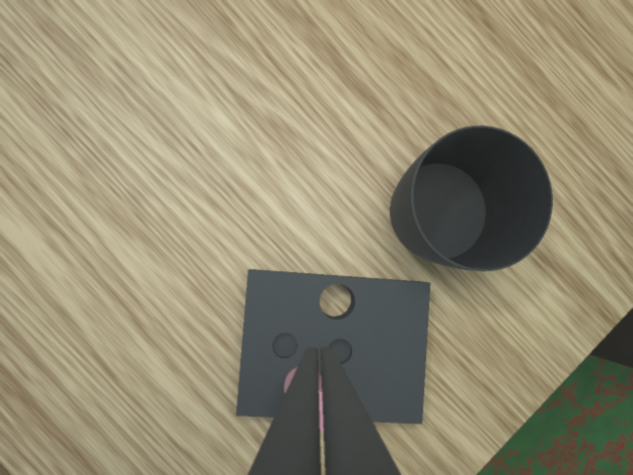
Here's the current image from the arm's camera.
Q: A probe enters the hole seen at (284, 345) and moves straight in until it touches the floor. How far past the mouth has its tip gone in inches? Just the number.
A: 0.2
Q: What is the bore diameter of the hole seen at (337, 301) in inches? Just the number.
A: 1.1
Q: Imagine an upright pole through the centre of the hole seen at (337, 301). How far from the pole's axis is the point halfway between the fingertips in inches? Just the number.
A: 1.2
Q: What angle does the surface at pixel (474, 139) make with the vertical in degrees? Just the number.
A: 3
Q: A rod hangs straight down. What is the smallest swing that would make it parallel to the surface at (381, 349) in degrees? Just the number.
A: 90
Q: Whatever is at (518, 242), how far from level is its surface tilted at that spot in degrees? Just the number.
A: 87
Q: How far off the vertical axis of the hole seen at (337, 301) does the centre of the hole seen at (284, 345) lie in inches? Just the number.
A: 2.0
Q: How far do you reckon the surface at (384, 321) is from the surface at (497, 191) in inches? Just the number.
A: 5.3
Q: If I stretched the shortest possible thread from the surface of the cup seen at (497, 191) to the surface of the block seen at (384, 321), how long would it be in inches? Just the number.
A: 0.6
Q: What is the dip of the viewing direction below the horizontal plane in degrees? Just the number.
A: 84
